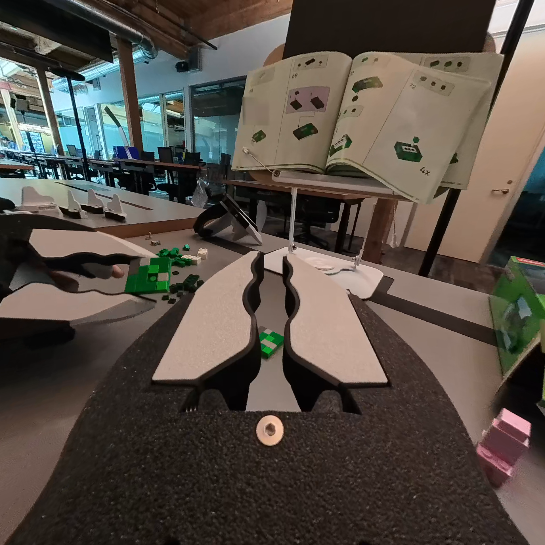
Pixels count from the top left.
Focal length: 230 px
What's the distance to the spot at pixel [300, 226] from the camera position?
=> Approximately 3987 millimeters.
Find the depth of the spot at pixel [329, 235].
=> About 3629 millimeters from the camera.
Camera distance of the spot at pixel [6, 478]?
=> The camera is 125 millimeters from the spot at pixel [6, 478].
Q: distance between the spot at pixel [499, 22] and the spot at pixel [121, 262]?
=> Close to 4118 millimeters.
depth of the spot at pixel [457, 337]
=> Looks like 285 millimeters.
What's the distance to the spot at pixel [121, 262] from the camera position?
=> It's about 203 millimeters away.
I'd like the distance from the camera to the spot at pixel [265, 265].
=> 437 millimeters, roughly.
